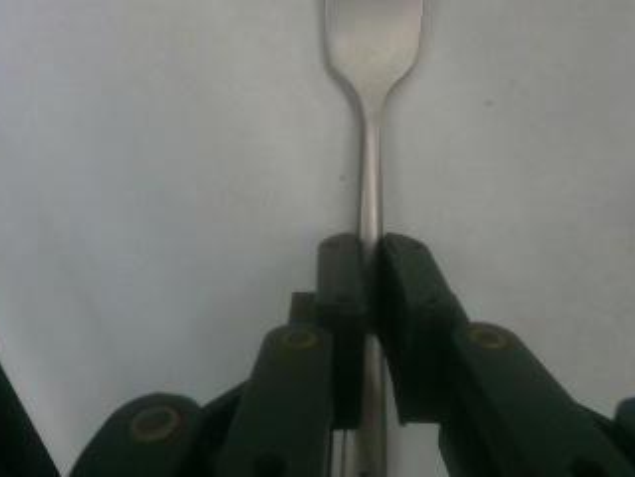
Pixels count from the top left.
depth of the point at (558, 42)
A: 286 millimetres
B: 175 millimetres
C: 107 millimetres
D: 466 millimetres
C
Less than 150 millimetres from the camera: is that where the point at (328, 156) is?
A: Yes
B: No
A
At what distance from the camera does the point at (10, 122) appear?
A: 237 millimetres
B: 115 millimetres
B
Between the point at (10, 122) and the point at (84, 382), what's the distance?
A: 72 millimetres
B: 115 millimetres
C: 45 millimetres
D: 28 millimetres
A
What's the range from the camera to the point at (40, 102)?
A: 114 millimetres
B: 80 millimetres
A
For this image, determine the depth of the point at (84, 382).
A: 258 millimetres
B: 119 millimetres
B
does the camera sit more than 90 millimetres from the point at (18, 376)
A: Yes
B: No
A
